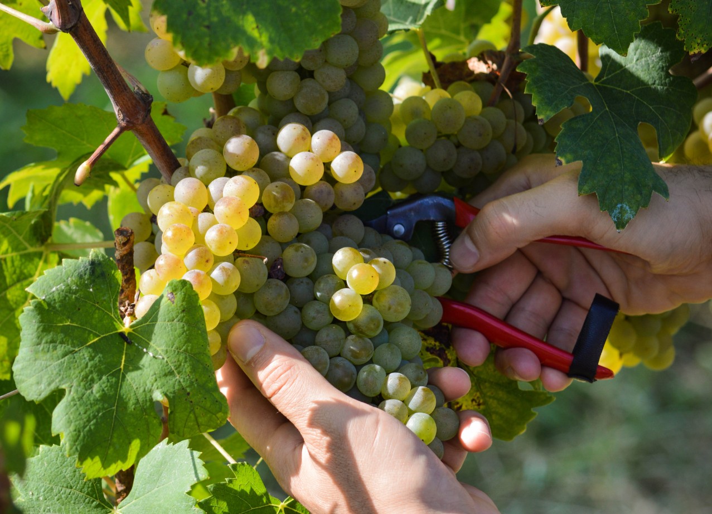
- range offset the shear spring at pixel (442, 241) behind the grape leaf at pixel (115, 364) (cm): 11
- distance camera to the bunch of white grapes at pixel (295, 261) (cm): 42
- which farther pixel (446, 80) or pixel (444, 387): pixel (446, 80)
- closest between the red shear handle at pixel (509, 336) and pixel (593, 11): pixel (593, 11)
